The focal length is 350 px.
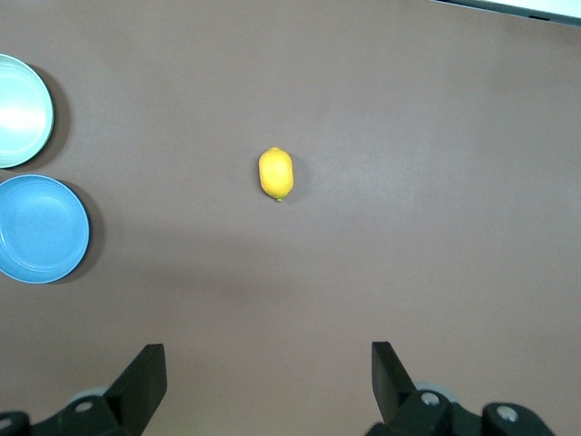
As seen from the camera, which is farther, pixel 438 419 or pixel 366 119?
pixel 366 119

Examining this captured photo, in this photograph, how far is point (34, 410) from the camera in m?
0.672

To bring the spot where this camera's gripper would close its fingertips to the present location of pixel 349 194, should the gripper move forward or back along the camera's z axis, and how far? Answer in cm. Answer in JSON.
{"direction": "forward", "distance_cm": 47.5}

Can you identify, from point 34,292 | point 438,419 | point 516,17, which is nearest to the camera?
point 438,419

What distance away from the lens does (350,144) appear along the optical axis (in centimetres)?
63.3

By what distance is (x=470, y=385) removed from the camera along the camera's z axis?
65.8 cm

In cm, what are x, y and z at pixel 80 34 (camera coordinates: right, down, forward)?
(-38.3, -33.4, 62.7)

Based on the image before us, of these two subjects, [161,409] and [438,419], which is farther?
[161,409]

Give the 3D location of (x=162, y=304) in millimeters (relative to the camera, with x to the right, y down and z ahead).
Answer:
(-245, 160, 656)

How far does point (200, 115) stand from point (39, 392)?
0.612m

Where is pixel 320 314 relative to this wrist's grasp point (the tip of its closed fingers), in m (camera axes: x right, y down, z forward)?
(0.063, 0.117, 0.489)

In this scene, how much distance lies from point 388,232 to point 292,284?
0.660ft

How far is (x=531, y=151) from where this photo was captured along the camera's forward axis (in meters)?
0.628

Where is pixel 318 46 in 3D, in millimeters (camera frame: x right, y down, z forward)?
(45, -307, 623)

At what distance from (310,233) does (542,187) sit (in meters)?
0.431

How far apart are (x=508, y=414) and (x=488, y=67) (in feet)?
2.241

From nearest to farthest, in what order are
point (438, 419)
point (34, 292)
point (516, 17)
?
1. point (438, 419)
2. point (516, 17)
3. point (34, 292)

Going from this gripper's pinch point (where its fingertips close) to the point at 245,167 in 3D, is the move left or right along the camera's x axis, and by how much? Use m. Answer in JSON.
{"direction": "left", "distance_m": 0.075}

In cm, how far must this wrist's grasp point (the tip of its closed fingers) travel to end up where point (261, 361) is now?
54.1

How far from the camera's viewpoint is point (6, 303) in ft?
2.164

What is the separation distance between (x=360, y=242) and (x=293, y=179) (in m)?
0.171

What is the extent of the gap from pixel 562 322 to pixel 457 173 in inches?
13.51

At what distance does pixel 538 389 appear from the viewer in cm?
65.7

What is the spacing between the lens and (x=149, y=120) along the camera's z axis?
635mm

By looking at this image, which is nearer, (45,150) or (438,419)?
(438,419)

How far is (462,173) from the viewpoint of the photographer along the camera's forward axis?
24.91 inches

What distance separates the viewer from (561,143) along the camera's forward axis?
0.627 metres
